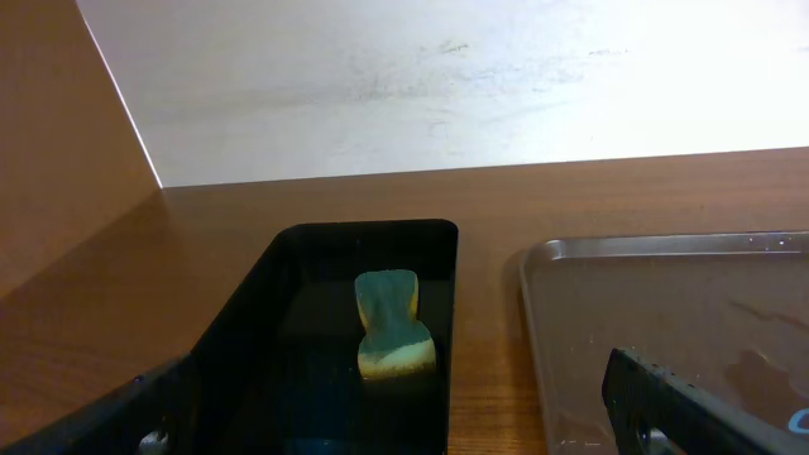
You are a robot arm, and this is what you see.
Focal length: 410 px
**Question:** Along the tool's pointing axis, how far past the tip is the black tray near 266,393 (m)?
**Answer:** 0.152m forward.

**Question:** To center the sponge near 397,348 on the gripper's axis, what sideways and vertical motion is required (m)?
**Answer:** Shift 0.005m left and 0.134m down.

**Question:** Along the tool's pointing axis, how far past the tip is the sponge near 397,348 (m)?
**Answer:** 0.155m forward.

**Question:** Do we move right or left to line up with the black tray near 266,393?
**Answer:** Left for the black tray near 266,393.

